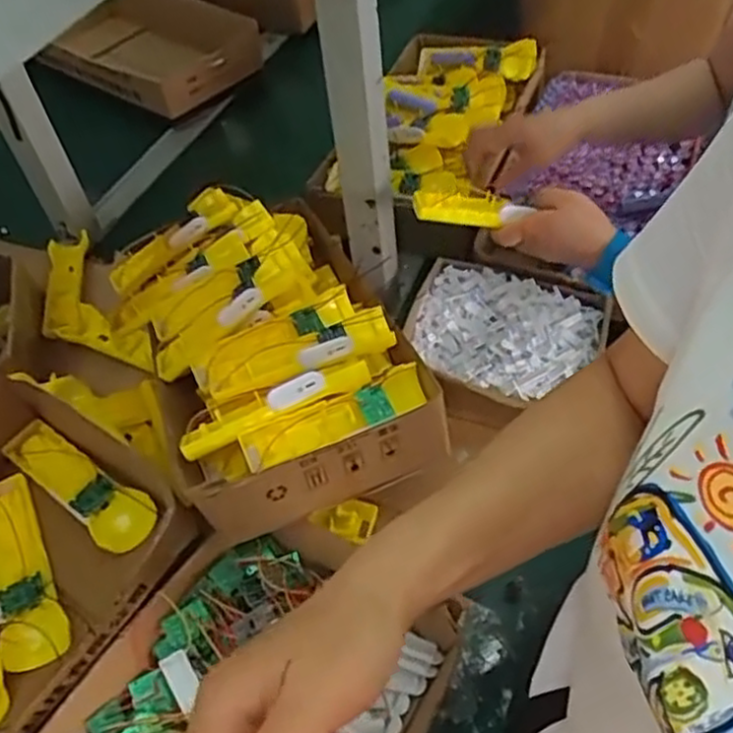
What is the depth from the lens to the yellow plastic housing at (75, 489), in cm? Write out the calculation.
Edge pixels: (26, 427), (144, 542)
Actual span across the view ≈ 14.4 cm
Span in pixels = √((144 - 26)² + (542 - 427)²) = 165 px
Focal length ≈ 720 px
Distance from the camera = focal length · actual span / span in pixels = 720 · 14.4 / 165 = 62.8 cm
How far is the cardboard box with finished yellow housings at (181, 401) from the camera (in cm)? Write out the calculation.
Edge pixels: (278, 207), (450, 444)
Actual span across the view ≈ 29.1 cm
Span in pixels = √((450 - 278)² + (444 - 207)²) = 293 px
Distance from the camera = focal length · actual span / span in pixels = 720 · 29.1 / 293 = 71.5 cm
